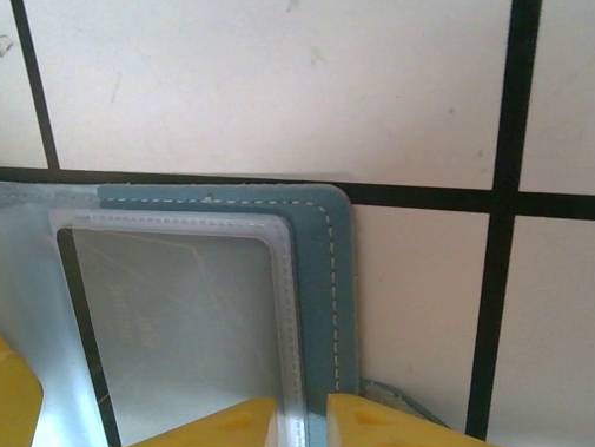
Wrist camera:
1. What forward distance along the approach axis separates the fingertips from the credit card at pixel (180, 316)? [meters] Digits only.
0.016
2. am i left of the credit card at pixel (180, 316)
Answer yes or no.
No
